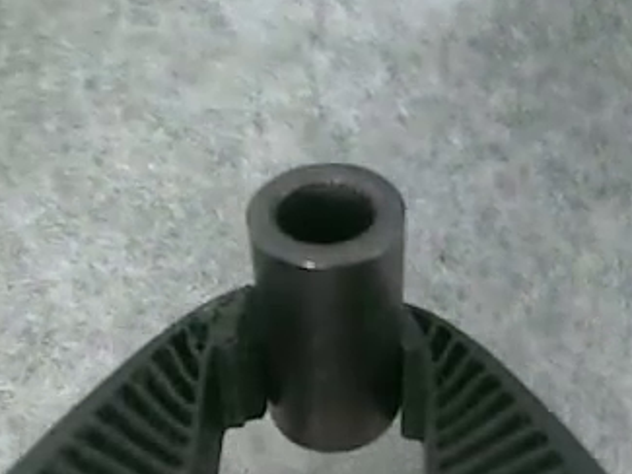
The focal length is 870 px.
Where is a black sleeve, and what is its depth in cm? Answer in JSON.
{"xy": [325, 298], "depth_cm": 11.3}
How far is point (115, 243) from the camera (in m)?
0.276
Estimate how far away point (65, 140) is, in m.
0.277
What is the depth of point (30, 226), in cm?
27.5
